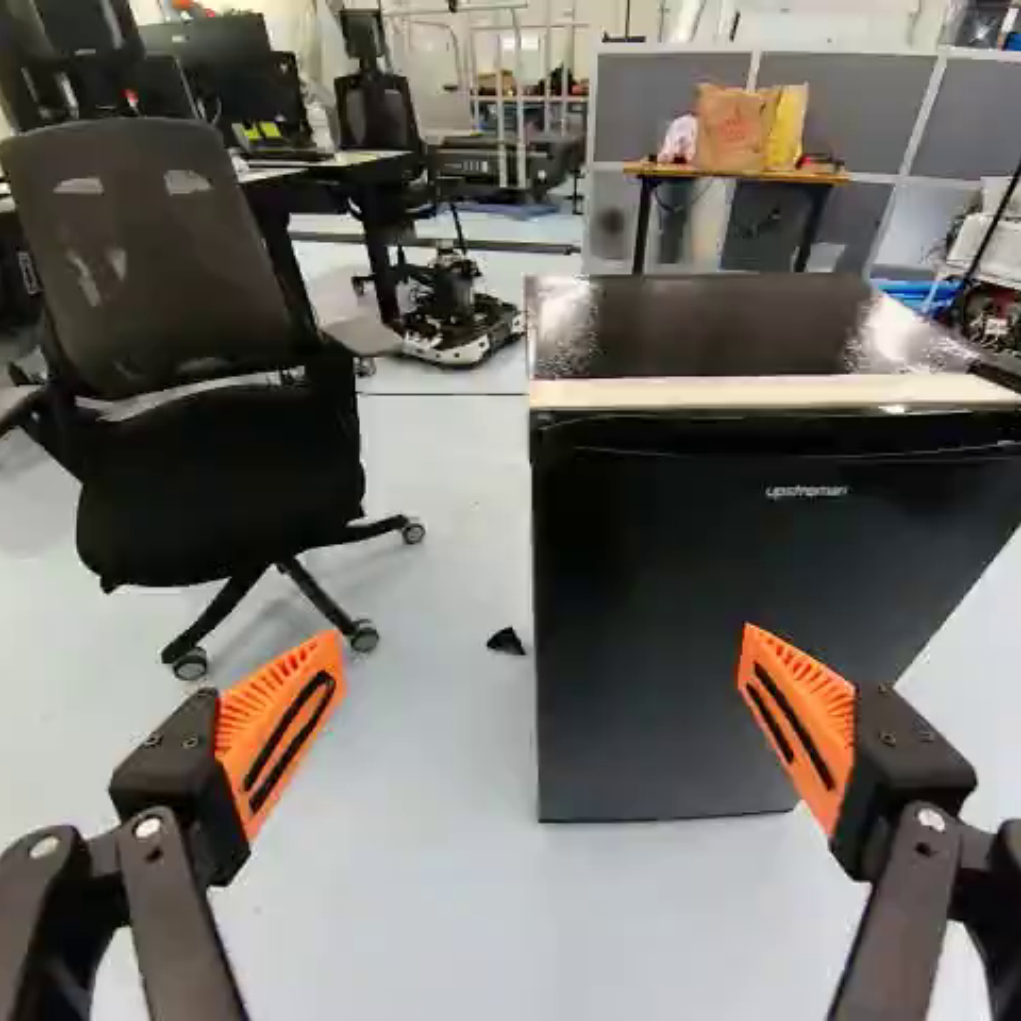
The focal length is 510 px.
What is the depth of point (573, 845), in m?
0.877
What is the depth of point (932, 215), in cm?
263.2
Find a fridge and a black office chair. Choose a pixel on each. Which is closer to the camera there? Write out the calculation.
Fridge: pixel (756, 577), depth ≈ 49.1 cm
Black office chair: pixel (224, 473), depth ≈ 88.6 cm
Compare the depths: 49.1 < 88.6
Closer: fridge
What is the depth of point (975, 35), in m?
2.054
